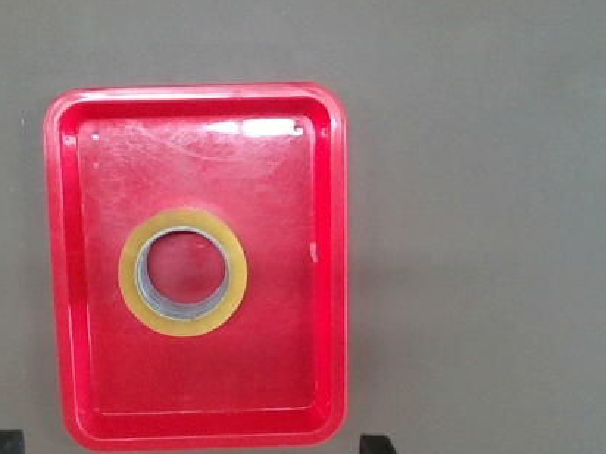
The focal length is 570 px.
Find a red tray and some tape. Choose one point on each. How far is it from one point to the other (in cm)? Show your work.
Red tray: at (193, 196), depth ~ 53.6 cm
Tape: at (174, 319), depth ~ 49.9 cm
Difference across the image ~ 11.2 cm
Depth difference = 53.6 - 49.9 = 3.7 cm
Distance = sqrt(difference across the image**2 + depth difference**2) = sqrt(11.2**2 + 3.7**2) = 11.8 cm
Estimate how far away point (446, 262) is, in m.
0.548
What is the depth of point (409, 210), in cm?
54.1
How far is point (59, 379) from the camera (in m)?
0.527
